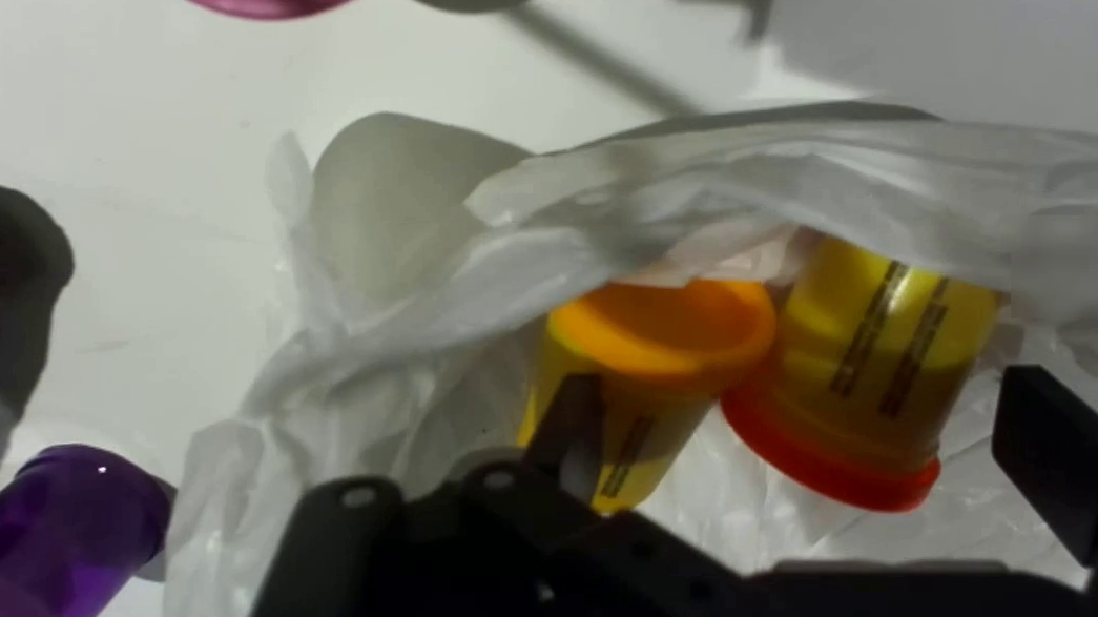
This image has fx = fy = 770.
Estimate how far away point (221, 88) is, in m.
0.177
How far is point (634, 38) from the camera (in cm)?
16.6
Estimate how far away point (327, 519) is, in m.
0.101
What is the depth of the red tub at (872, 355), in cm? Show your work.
Physical size ~ 3.7 cm
Edge pixels: (777, 343), (951, 410)
Apparent size = sqrt((951 - 777)**2 + (410 - 343)**2) = 186 px
Distance from the camera = focal length * physical size / apparent size = 770 * 3.7 / 186 = 15.3 cm
